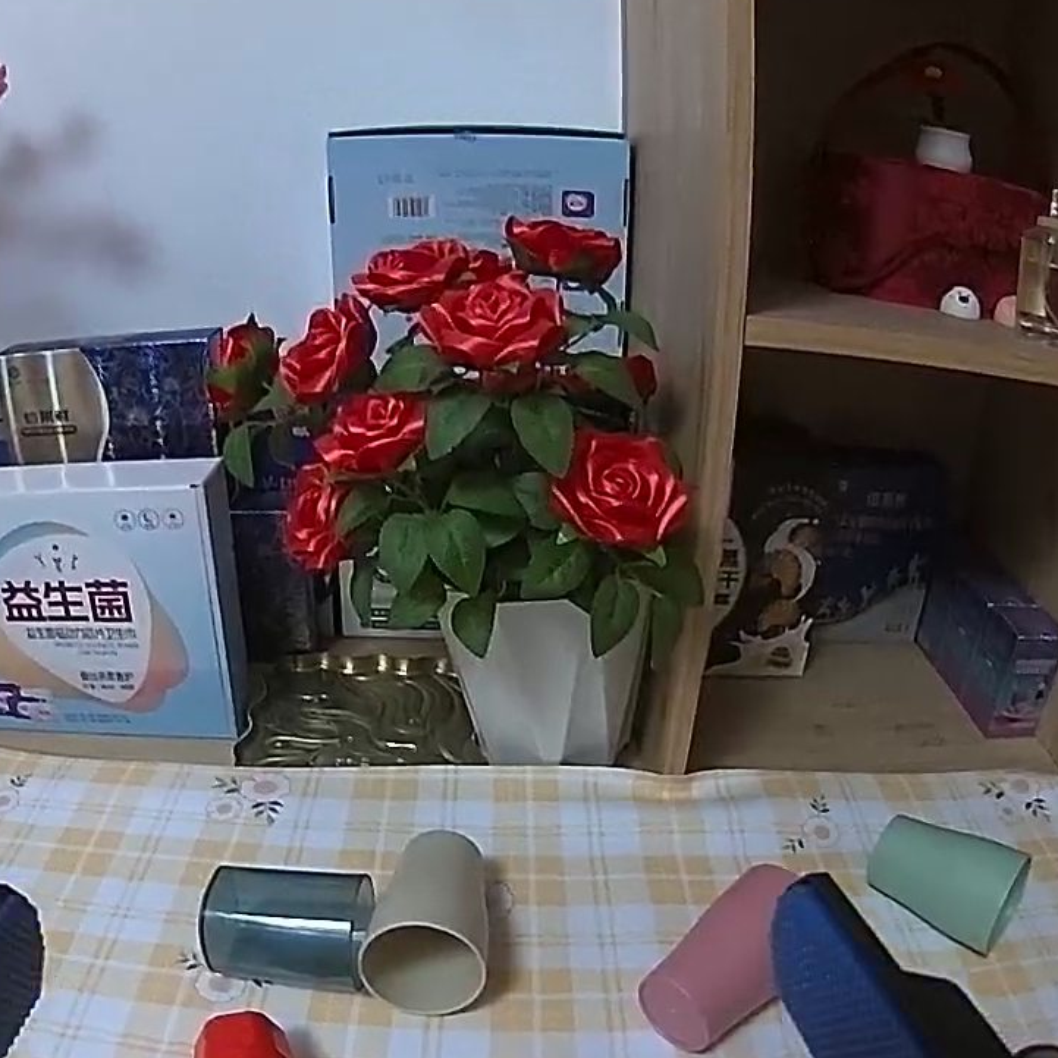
**Between the blue-and-white box at x=84, y=587 and the beige cup, which one is actually smaller?
1: the blue-and-white box
2: the beige cup**
2

**relative to the blue-and-white box at x=84, y=587, is the beige cup left or right in the picture?
1: left
2: right**
2

**To head to the beige cup, should the blue-and-white box at x=84, y=587 move down or up in the image?
1: up
2: down**
2

